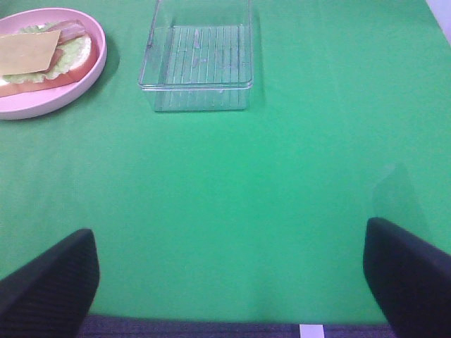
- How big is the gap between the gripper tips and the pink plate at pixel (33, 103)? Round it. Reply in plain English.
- Looks like 0.42 metres.
